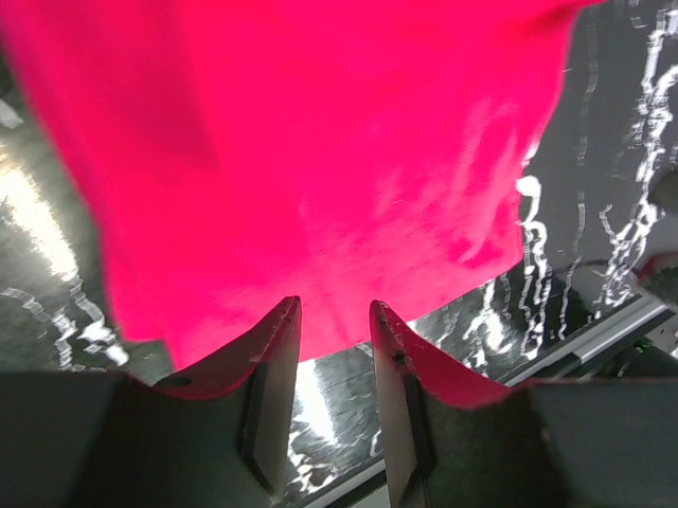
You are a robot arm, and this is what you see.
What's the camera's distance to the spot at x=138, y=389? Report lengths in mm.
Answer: 41 mm.
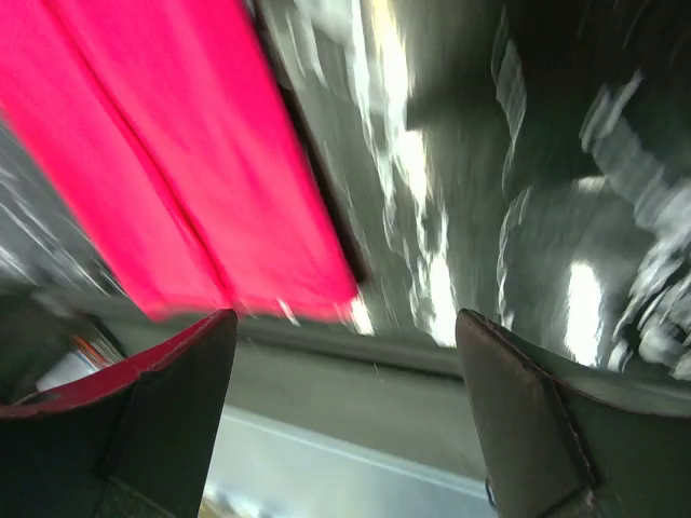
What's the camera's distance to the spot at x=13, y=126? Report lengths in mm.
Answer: 278 mm.
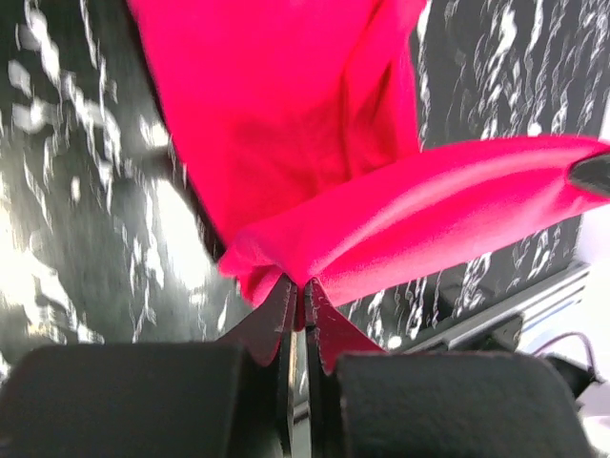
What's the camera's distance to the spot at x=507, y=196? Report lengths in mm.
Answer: 211 mm.
